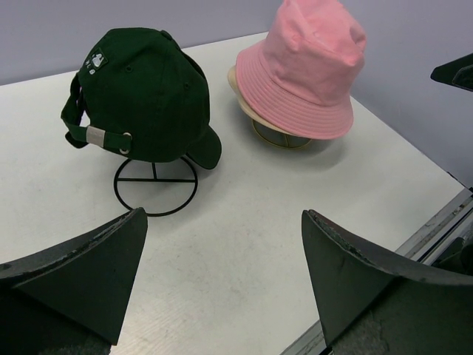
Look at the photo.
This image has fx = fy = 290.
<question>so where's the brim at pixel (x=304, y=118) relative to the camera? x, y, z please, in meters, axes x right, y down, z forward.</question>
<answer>[0.120, -0.106, 0.497]</answer>
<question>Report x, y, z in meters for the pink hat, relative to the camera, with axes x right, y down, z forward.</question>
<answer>[0.099, -0.169, 0.466]</answer>
